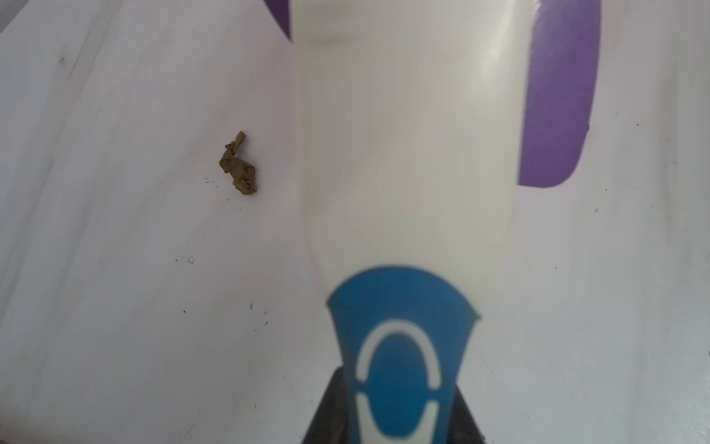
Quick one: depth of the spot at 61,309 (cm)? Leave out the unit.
30.8
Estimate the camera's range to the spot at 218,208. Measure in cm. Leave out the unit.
27.7
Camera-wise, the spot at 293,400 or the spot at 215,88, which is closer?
spot at 293,400
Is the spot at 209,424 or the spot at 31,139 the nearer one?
spot at 209,424
